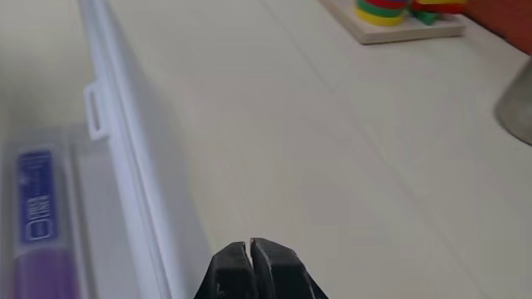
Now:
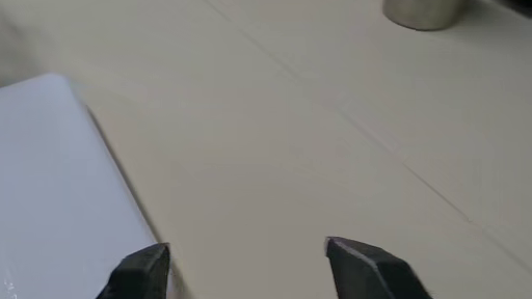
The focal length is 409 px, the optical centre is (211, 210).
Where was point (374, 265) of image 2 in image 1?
on the gripper
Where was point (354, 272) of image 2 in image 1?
on the gripper
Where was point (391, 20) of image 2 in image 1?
[501, 126]
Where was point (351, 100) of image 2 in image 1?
[445, 214]
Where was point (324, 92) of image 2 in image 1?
[416, 197]
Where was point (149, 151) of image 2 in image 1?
[208, 219]
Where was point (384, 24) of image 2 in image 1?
[492, 128]
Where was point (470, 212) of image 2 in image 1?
out of view
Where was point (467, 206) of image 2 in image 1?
out of view
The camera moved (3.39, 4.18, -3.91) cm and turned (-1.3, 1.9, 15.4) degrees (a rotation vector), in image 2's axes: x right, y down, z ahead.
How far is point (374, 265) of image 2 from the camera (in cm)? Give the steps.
In image 1: it moves with the camera, so can't triangulate
Depth by eye ≈ 7.7 cm
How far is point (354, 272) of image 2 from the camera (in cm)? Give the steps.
In image 1: it moves with the camera, so can't triangulate
Depth by eye ≈ 8.6 cm
